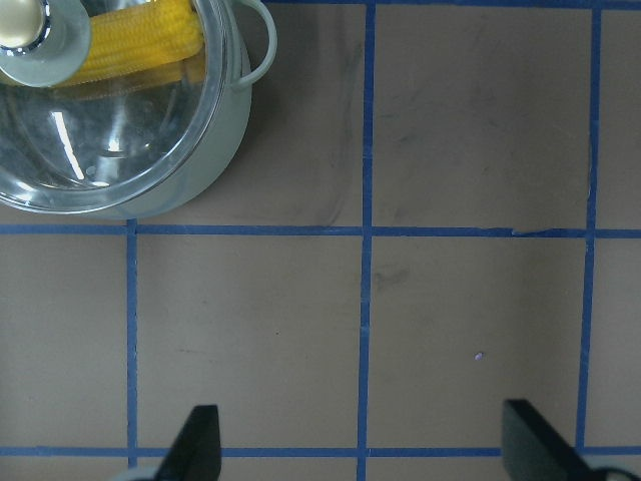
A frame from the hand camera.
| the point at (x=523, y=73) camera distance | 18.6 in |
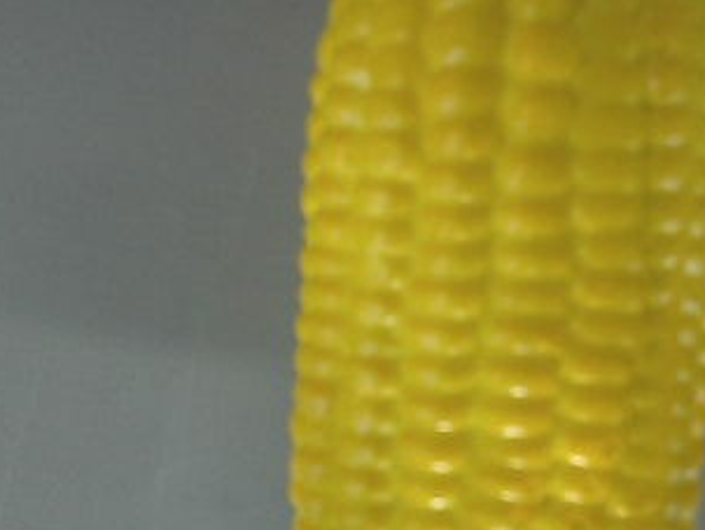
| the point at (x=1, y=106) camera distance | 9.7 in |
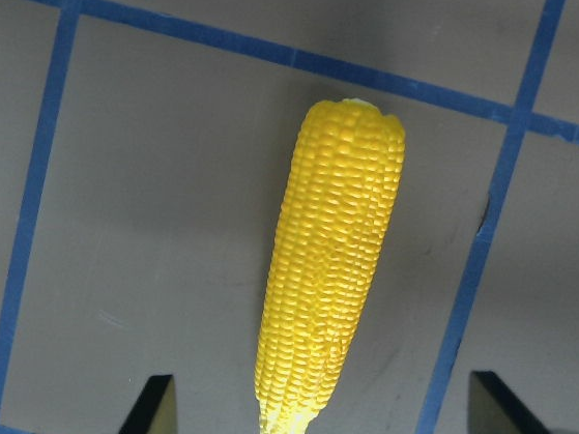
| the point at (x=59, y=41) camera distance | 9.5 in |
